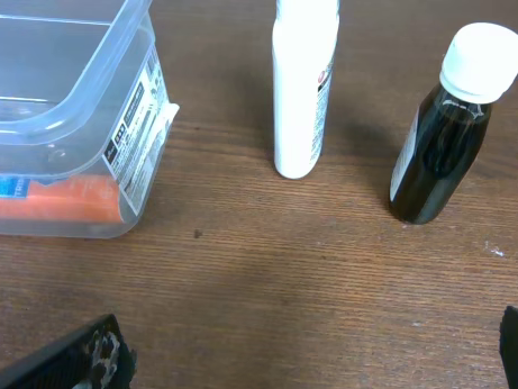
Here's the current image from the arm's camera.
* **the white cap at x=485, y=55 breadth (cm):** 3
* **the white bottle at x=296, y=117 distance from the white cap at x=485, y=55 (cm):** 10
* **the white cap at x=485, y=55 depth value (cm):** 15
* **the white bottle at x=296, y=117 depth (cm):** 20
